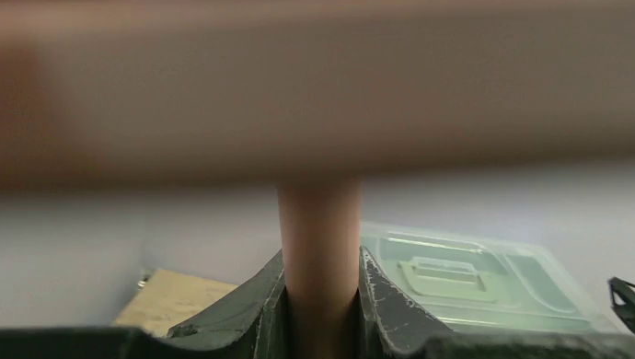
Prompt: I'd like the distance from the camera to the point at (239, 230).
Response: 68.5 centimetres

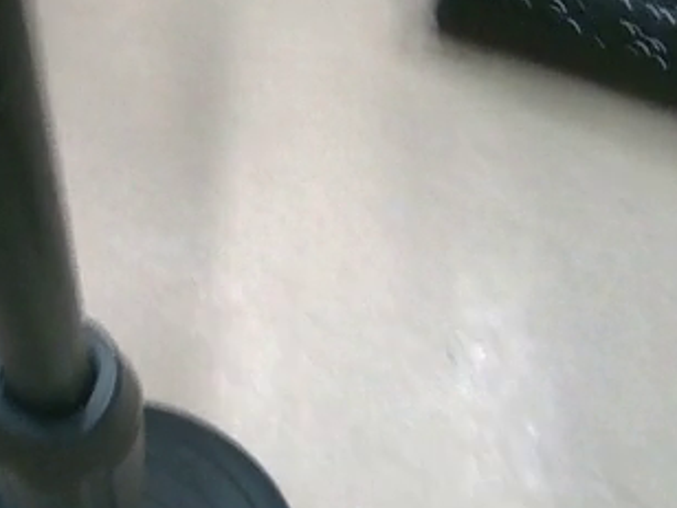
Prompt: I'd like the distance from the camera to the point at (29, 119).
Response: 7.4 centimetres

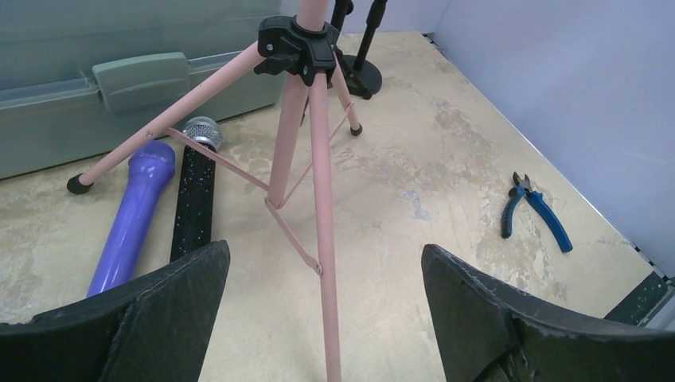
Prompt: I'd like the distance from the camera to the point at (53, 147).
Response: 37.3 centimetres

